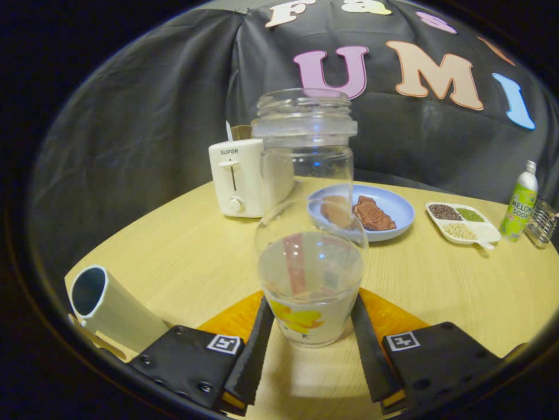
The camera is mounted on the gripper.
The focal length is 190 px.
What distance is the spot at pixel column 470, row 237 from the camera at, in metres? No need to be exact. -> 0.19 metres.
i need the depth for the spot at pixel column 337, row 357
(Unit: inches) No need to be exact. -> 4 inches.
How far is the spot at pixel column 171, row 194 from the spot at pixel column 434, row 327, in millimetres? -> 776 millimetres.
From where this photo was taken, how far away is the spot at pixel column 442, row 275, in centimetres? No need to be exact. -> 16 centimetres.
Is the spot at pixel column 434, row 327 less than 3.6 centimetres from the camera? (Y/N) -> N.
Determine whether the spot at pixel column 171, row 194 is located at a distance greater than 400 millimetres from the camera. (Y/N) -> Y.
